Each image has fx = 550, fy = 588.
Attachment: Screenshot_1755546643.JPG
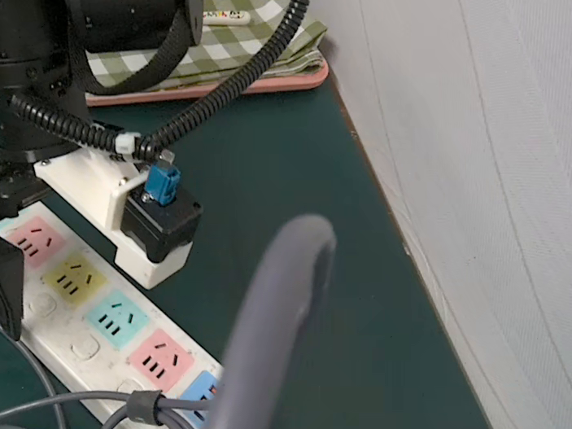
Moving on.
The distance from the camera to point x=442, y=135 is 58.8 centimeters.
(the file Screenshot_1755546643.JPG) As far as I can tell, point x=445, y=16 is 58.8 centimeters from the camera.
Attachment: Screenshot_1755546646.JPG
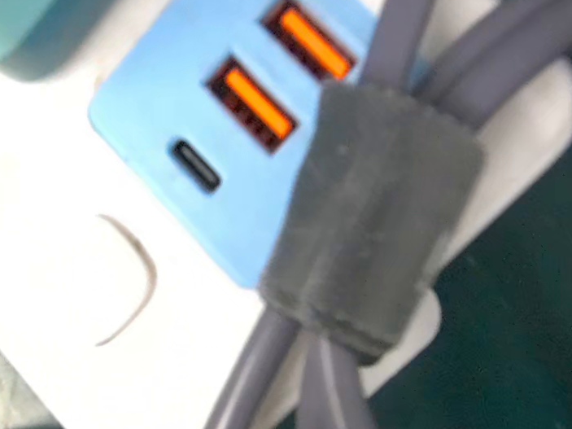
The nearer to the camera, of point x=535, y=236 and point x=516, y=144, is point x=516, y=144.
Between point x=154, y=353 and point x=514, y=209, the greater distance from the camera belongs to point x=514, y=209.
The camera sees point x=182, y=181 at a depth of 7.6 centimeters.
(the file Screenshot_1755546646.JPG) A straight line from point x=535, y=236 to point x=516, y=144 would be 3.2 centimeters long.
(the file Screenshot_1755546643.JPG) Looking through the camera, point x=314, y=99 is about 69.2 centimeters away.
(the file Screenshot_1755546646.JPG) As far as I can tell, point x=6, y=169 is 7.8 centimeters from the camera.
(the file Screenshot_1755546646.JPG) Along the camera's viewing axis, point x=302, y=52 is 8.2 centimeters out.
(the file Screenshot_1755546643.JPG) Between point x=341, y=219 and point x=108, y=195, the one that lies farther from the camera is point x=341, y=219.
